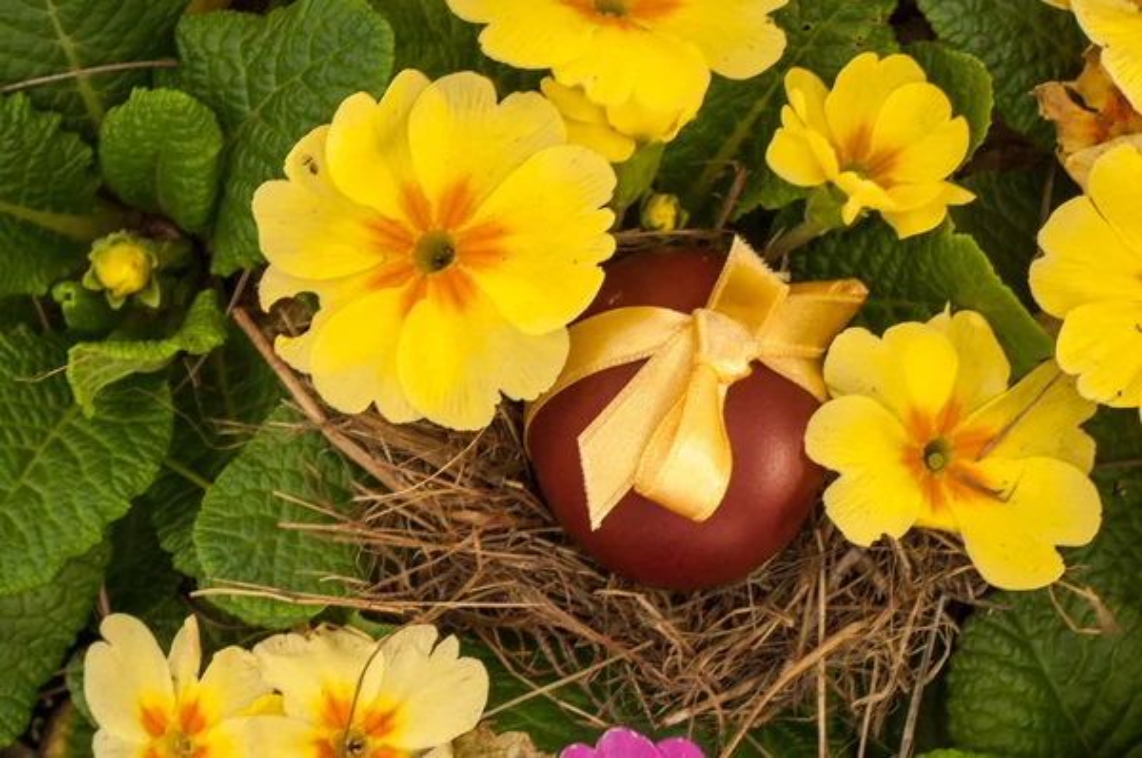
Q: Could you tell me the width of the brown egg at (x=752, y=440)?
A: 4.2 centimeters
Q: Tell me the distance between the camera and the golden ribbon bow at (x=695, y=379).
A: 33.0 centimeters
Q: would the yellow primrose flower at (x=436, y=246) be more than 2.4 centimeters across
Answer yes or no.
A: Yes
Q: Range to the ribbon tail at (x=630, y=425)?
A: 33.5 centimeters
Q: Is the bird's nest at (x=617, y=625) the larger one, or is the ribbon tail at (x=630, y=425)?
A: The bird's nest
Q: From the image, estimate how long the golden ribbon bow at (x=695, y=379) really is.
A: 4.8 centimeters
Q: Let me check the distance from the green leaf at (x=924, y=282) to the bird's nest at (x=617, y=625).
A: 7.1 centimeters
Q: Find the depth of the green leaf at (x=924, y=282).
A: 35.4 centimeters
